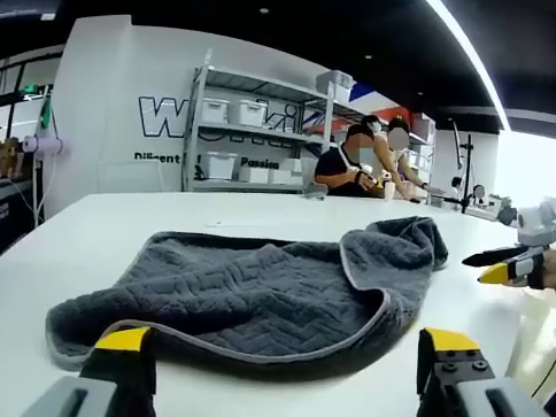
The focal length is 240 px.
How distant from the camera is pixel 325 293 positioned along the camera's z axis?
27.5 cm

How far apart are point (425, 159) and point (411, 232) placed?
5.672 meters

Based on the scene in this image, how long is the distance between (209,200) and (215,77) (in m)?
2.183

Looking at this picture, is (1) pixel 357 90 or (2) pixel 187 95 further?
(1) pixel 357 90

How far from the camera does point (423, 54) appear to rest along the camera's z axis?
295.3 centimetres

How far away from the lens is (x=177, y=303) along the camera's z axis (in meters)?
0.184

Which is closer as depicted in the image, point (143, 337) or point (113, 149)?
point (143, 337)

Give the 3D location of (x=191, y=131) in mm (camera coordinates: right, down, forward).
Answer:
(-1070, -944, 2750)

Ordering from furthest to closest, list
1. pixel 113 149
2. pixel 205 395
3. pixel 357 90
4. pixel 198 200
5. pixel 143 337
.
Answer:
pixel 357 90 → pixel 113 149 → pixel 198 200 → pixel 205 395 → pixel 143 337

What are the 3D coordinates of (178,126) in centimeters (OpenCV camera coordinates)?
(-127.4, -104.2, 280.0)

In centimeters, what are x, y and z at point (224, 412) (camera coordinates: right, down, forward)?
(-3.9, 13.1, 11.3)

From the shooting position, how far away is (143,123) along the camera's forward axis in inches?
99.35

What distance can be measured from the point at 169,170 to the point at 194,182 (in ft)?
1.965

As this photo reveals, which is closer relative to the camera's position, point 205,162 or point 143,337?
point 143,337

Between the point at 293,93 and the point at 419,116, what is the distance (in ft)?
11.848

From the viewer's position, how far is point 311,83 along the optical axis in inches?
145.27

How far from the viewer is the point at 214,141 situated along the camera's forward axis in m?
3.021

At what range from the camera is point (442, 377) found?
0.053m

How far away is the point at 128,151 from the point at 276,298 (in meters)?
3.004

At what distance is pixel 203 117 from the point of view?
239.2 centimetres

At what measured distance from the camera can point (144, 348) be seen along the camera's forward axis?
83 millimetres

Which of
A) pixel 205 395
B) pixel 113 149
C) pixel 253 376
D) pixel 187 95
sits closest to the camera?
pixel 205 395

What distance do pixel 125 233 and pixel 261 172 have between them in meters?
2.455
